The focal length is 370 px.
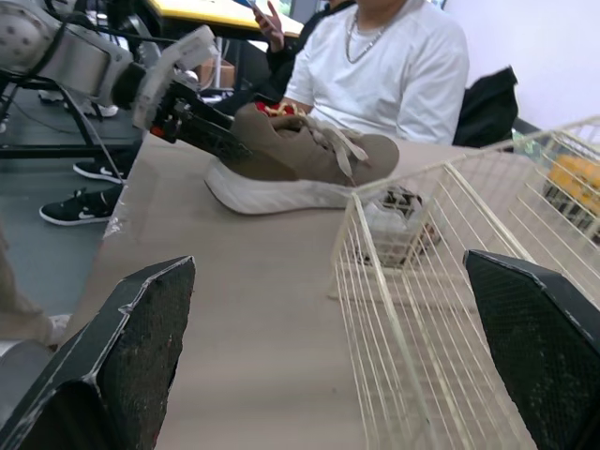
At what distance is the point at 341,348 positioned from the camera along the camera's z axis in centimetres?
27.2

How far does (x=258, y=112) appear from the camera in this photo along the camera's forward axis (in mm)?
370

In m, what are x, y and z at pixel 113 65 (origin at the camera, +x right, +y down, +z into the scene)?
(-0.178, -0.156, 0.350)

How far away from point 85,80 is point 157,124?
2.87 inches

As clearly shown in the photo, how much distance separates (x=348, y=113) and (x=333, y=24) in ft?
0.742

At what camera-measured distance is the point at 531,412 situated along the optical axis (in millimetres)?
73

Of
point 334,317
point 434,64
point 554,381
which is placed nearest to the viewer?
point 554,381

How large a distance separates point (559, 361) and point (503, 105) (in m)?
0.917

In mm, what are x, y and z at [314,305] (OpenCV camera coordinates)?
(11, 63, 304)

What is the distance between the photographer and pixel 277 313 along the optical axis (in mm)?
290

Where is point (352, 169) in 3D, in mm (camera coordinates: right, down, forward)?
(60, -68, 424)

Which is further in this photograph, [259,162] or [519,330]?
[259,162]

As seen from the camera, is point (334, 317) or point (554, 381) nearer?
point (554, 381)

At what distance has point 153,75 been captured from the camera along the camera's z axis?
34.7 centimetres

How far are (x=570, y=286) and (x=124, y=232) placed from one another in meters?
0.338

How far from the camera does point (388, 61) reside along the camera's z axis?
83.8 centimetres

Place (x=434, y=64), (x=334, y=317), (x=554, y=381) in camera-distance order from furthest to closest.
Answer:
(x=434, y=64) → (x=334, y=317) → (x=554, y=381)

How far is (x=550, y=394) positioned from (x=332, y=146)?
36.5 centimetres

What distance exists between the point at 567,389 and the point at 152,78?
0.380m

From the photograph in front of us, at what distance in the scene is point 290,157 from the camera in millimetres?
394

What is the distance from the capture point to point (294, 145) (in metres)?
0.392

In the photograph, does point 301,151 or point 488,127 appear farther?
point 488,127

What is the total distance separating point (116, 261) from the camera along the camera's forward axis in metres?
0.306
